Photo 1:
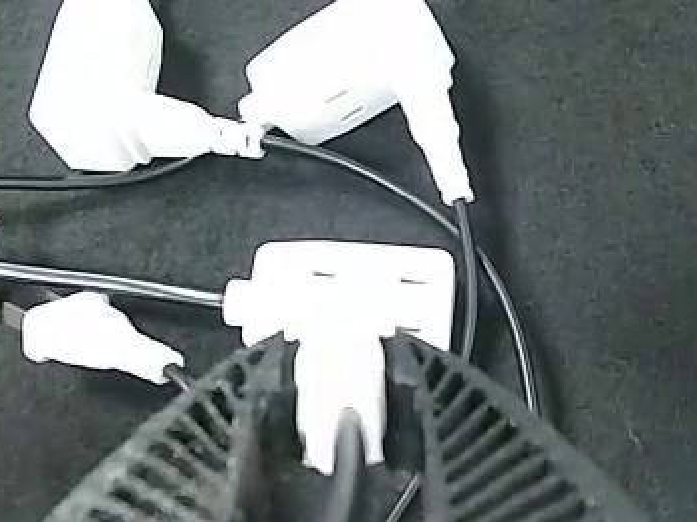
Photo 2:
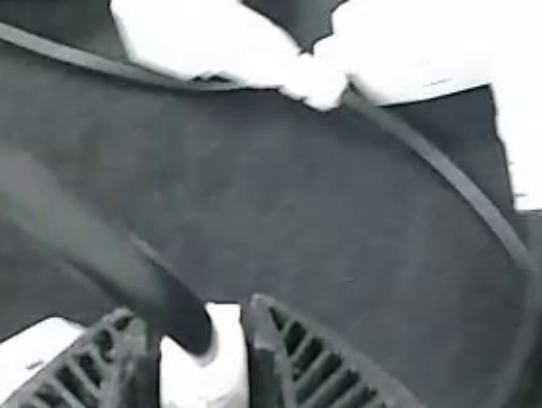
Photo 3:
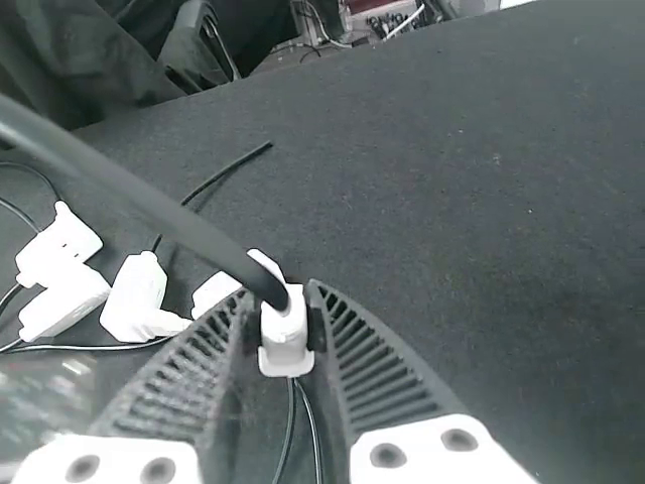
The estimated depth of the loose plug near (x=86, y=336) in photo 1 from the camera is 224 mm.
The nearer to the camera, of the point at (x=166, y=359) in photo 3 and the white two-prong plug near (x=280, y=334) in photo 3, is the point at (x=166, y=359) in photo 3.
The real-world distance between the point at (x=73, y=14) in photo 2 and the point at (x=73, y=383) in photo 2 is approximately 159 mm.
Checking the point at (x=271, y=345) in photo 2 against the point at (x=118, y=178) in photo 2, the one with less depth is the point at (x=271, y=345) in photo 2.
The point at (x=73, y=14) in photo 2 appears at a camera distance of 248 mm.
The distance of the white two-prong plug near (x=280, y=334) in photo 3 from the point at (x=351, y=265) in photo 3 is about 160 mm.
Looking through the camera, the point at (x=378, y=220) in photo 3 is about 289 mm away.
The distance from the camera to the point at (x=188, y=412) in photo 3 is 84 mm.
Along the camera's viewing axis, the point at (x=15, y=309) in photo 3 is 322 mm out.
